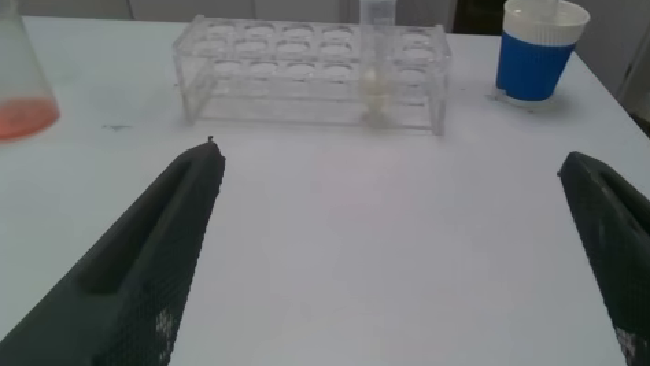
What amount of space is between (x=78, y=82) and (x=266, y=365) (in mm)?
396

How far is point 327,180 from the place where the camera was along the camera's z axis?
36.1cm

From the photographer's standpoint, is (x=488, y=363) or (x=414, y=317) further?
(x=414, y=317)

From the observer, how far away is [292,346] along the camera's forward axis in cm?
25.2

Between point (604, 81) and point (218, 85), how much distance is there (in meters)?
1.591

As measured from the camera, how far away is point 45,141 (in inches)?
16.05

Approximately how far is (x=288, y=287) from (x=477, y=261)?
0.127 metres

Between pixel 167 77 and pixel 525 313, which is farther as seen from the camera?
pixel 167 77

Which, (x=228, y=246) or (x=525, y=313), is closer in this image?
(x=525, y=313)

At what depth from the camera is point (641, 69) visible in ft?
4.835

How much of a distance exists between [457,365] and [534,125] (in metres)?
0.271

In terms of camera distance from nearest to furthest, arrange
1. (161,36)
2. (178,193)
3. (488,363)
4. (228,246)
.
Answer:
(178,193), (488,363), (228,246), (161,36)

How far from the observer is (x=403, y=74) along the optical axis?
38.5cm

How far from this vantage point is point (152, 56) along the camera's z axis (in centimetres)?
53.6

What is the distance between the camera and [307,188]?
0.352 meters

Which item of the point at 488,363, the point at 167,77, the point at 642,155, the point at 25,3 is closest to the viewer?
the point at 488,363

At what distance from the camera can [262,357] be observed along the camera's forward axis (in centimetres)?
24.8

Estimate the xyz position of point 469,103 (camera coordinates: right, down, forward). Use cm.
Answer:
(15.0, -8.3, 45.2)

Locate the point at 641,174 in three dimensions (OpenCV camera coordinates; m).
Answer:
(0.269, -0.007, 0.359)

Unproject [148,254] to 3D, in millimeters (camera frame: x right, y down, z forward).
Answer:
(-33, 13, 86)

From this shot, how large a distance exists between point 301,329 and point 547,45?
334 millimetres

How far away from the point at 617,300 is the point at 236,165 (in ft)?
1.051

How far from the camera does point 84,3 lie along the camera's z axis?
137.6 centimetres
